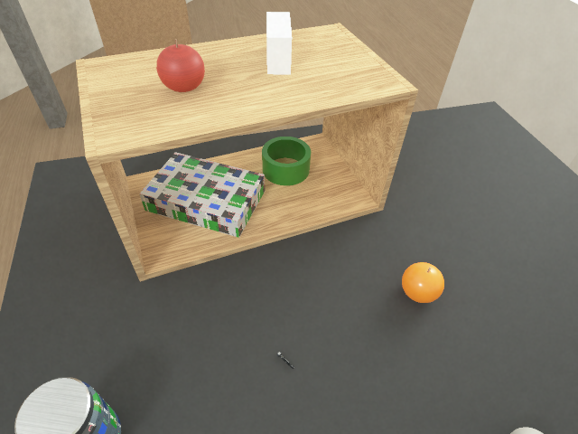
Which is farther away in this picture, the block located at (278,42) or the box located at (204,193)?
=> The box.
Which is farther away in this picture, the point at (145,202) or the point at (464,55)?
=> The point at (464,55).
Which is farther away in this picture, the point at (272,214) or the point at (211,147)?
=> The point at (211,147).
Estimate the distance from the camera to the point at (316,54).
=> Around 65.0 cm.
Give me the depth of the point at (210,212).
=> Around 67.4 cm.
In this picture, how far from the camera is the point at (179,192)?
=> Around 70.6 cm.
